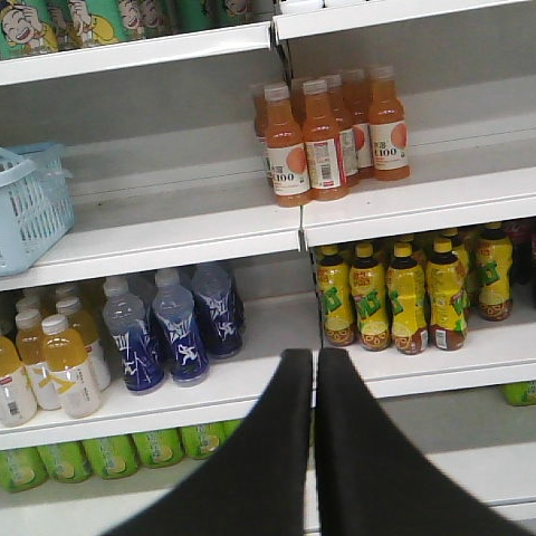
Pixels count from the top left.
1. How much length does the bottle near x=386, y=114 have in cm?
19.6
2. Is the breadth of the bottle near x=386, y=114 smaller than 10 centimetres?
Yep.
